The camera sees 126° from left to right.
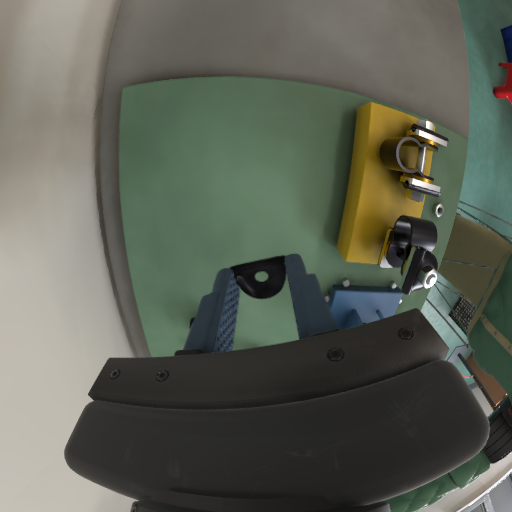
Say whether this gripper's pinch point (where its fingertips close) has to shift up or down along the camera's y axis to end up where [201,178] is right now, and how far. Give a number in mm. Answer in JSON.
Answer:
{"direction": "up", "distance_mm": 82}

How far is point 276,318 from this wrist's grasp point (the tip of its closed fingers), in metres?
0.126

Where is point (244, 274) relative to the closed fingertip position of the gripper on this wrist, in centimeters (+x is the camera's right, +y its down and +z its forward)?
(-1.1, 0.0, -0.3)

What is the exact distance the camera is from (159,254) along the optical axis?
23.1 cm

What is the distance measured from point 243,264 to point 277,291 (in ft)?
0.097

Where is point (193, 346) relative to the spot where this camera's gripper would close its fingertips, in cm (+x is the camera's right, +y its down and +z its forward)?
(-2.9, 2.5, -6.5)

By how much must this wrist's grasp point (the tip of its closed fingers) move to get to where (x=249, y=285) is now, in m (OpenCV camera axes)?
(-0.008, 0.008, 0.001)

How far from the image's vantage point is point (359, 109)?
0.529 feet

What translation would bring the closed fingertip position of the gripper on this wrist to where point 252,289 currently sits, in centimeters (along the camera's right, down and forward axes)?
(-0.6, 1.0, 0.2)

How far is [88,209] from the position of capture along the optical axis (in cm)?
21.8

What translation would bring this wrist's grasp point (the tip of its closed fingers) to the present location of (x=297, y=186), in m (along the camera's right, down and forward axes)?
(0.034, -0.074, 0.048)

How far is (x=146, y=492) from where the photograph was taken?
0.027 metres

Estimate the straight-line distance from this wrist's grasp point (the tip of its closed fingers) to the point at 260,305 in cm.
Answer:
11.1

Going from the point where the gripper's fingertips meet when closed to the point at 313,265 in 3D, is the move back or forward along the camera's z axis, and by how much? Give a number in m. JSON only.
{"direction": "forward", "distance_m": 0.080}

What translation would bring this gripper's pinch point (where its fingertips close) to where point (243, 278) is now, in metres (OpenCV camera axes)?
(-0.012, 0.003, -0.001)

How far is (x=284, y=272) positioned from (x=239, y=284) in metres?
0.030

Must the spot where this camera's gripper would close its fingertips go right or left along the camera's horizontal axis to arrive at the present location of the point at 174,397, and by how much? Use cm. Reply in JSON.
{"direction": "left", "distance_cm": 2.5}

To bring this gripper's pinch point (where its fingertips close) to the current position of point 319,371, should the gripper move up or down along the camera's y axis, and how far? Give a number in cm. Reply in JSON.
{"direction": "down", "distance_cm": 1.6}

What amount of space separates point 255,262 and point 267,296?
0.027 m

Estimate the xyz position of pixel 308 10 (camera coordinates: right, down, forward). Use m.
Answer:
(0.052, -0.245, 0.133)
